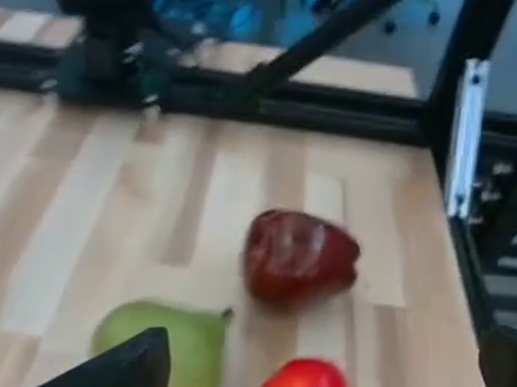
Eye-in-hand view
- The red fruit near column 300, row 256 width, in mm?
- 84 mm
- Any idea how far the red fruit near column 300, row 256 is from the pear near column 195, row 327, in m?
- 0.096 m
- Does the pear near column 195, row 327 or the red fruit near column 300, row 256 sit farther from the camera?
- the red fruit
